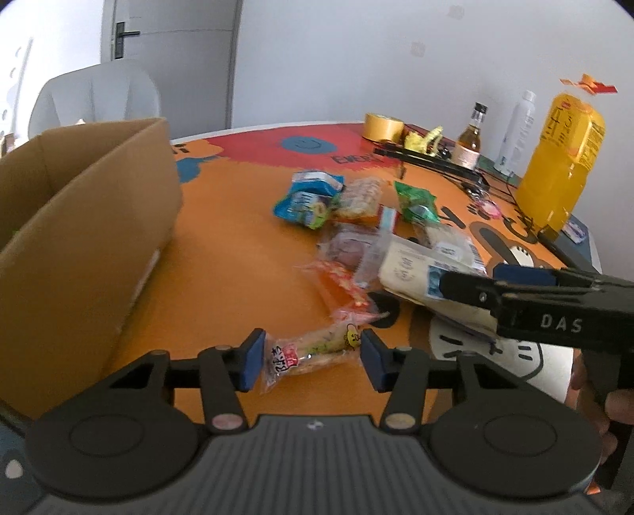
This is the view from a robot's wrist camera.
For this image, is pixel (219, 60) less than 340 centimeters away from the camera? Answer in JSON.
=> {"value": true}
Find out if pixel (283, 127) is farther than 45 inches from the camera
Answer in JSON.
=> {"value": false}
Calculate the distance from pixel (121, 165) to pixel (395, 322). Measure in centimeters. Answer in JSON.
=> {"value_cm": 20.3}
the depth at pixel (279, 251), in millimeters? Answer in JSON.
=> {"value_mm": 244}
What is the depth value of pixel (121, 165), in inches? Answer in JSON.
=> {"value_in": 5.0}
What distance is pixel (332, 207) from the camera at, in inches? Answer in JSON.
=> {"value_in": 10.6}
